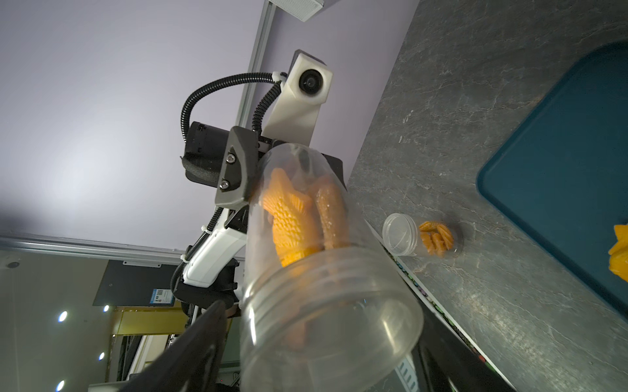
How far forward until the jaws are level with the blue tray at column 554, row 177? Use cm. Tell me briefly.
About 20.8 centimeters, forward only.
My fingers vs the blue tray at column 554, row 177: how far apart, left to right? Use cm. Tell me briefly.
Approximately 31.5 centimeters right.
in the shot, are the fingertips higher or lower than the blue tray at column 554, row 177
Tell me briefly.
The fingertips are lower in the shot.
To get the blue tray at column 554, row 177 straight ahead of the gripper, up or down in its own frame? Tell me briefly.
Move the gripper down.
